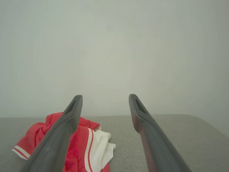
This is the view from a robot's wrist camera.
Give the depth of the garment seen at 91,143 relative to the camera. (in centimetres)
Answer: approximately 26.4 centimetres
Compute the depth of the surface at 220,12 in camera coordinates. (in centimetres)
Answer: approximately 51.7 centimetres
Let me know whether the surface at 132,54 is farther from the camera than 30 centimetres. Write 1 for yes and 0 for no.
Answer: 1
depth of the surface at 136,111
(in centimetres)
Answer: approximately 8.7 centimetres
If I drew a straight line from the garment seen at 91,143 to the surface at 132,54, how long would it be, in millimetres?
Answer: approximately 442 millimetres
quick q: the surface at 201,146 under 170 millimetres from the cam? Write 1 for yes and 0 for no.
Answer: 0
